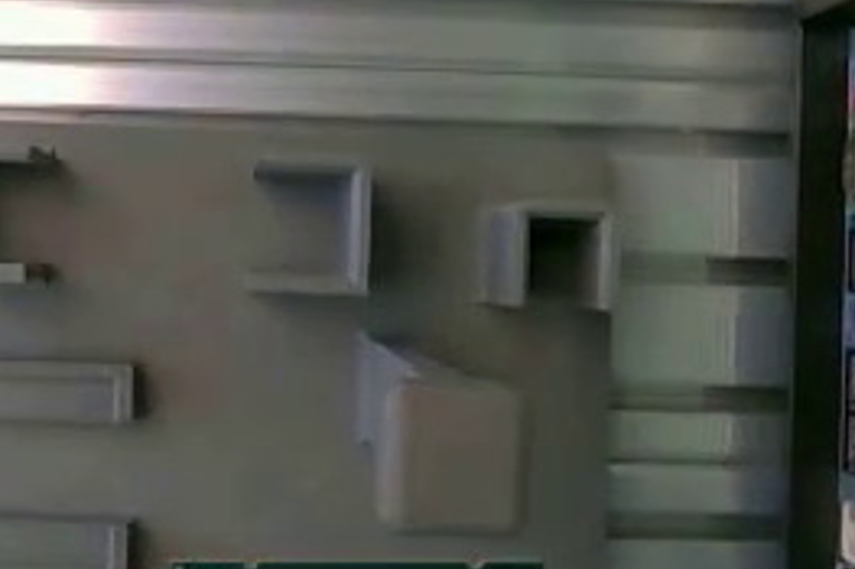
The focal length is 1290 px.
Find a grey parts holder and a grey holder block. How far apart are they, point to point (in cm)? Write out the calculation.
Grey parts holder: at (121, 421), depth ≈ 37.7 cm
Grey holder block: at (437, 430), depth ≈ 25.0 cm
Gap across the image ≈ 7.8 cm
Depth gap = 37.7 - 25.0 = 12.7 cm
Total distance = √(gap across the image² + depth gap²) = √(7.8² + 12.7²) = 14.9 cm
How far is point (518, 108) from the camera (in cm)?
39.8
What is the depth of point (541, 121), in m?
0.398
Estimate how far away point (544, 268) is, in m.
0.382
